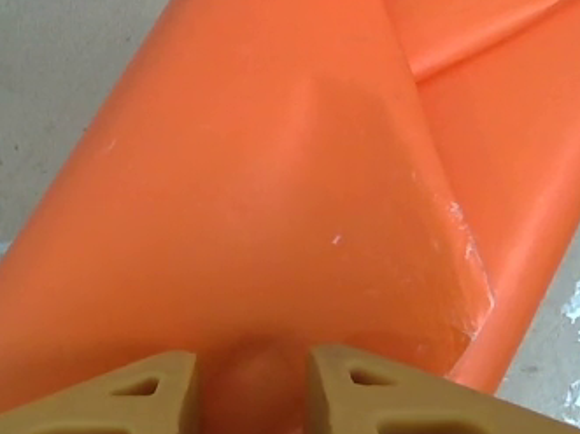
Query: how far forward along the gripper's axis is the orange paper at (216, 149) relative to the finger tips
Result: Roughly 1.4 cm.
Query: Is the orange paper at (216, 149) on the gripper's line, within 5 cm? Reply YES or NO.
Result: YES
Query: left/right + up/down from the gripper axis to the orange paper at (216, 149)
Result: Left 0.5 cm; up 2.8 cm.
